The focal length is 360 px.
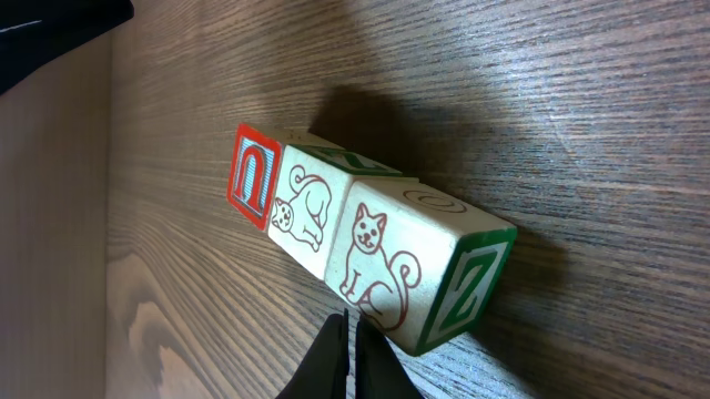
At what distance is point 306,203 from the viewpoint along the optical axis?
0.098 metres

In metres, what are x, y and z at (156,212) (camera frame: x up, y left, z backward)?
(-0.011, 0.155, -0.286)

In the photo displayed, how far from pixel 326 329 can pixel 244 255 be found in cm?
11.5

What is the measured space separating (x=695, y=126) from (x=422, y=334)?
64 millimetres

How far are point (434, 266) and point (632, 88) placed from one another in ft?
0.175

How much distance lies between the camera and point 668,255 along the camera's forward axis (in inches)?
2.66

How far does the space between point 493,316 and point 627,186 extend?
0.043 meters

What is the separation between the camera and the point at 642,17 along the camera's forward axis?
0.229 feet

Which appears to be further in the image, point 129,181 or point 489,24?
point 129,181

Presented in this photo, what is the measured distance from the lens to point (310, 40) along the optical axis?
0.144m

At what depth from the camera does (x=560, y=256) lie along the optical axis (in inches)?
3.18

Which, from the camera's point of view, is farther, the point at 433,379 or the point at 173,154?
the point at 173,154

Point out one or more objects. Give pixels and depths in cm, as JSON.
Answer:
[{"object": "red-faced cube", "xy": [253, 175], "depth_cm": 11.9}, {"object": "red cat cube", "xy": [399, 261], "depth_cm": 7.6}, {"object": "red dog cube", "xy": [305, 207], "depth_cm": 9.8}]

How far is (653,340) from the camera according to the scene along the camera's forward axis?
69mm

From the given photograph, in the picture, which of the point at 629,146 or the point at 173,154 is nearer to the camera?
the point at 629,146

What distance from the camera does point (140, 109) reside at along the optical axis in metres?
0.319

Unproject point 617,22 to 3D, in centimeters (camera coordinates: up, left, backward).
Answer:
(3.6, -5.4, -7.3)

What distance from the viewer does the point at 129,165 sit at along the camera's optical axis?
0.346 meters
